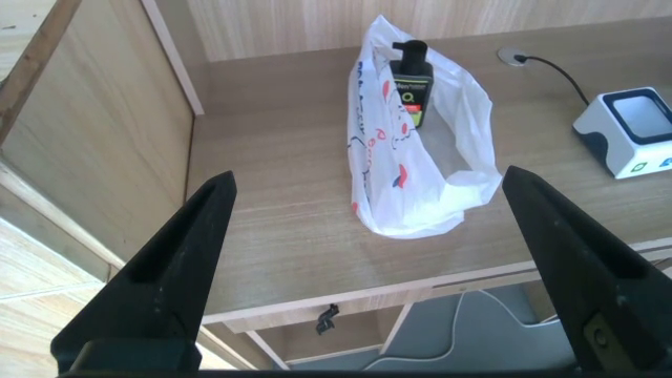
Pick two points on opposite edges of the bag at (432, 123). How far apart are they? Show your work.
True span: about 19.9 cm
Edges: (348, 131), (488, 119)
Apparent span = sqrt((488 - 348)^2 + (131 - 119)^2) = 141 px
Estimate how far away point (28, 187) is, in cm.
20.9
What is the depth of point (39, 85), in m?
0.226
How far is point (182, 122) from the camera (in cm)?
50.0
